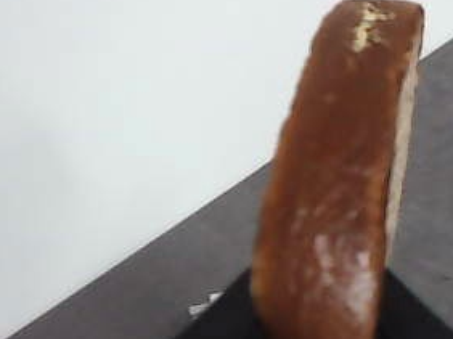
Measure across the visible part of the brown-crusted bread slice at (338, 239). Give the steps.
Actual size ≈ 1.7 cm
Endpoints: (259, 228), (388, 247)
Size in pixels = sqrt((388 - 259)^2 + (247 - 228)^2) = 130 px
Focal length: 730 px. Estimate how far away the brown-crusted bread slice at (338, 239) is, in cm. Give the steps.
Depth = focal length * actual size / size in pixels = 730 * 1.7 / 130 = 9.5 cm
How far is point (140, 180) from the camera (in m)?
0.791
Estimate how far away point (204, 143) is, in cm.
83.4
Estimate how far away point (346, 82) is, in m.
0.105
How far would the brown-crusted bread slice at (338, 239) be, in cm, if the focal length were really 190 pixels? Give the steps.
Depth = focal length * actual size / size in pixels = 190 * 1.7 / 130 = 2.5 cm
